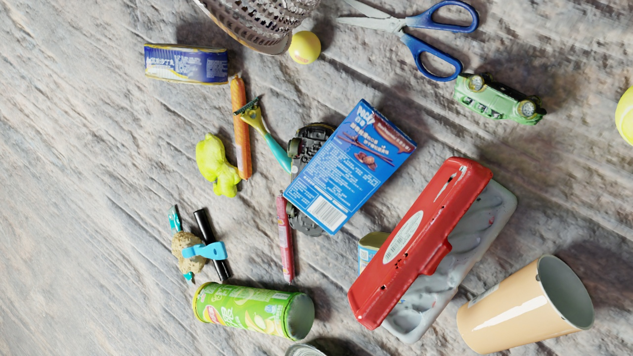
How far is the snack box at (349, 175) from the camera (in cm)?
55.1
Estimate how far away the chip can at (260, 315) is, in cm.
73.7
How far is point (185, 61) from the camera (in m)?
0.639
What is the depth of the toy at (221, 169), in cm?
72.0
